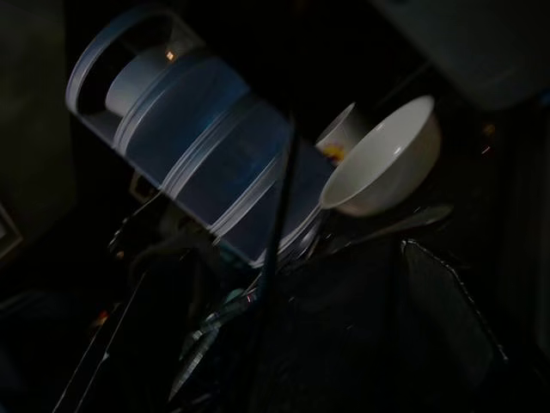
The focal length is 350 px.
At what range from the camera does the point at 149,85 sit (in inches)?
20.80

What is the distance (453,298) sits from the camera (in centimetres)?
7.6

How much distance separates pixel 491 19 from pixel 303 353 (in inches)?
12.64

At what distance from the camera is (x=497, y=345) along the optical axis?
0.205ft

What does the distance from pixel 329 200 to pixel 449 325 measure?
338mm

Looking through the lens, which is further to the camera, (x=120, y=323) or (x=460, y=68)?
(x=460, y=68)

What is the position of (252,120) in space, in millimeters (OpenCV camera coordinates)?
(-39, -132, 573)

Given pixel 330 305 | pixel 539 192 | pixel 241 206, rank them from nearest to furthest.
pixel 539 192, pixel 330 305, pixel 241 206

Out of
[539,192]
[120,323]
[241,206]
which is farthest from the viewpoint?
[241,206]

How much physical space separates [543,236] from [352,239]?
18.6 centimetres

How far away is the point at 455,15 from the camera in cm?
29.1

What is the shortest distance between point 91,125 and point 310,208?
0.393 metres

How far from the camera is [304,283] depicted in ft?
1.324

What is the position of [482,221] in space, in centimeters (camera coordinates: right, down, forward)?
(14.7, 1.6, 24.4)

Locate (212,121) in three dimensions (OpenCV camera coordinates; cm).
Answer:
(-9.9, -12.2, 54.0)

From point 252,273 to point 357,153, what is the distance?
1.026ft

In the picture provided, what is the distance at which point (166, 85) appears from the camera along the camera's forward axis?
0.532 meters

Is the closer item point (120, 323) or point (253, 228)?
point (120, 323)

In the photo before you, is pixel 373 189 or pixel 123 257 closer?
pixel 373 189

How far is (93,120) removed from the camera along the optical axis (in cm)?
57.9

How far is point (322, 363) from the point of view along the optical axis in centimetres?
26.8

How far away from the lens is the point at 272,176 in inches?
21.18

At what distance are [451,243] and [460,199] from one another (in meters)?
0.050
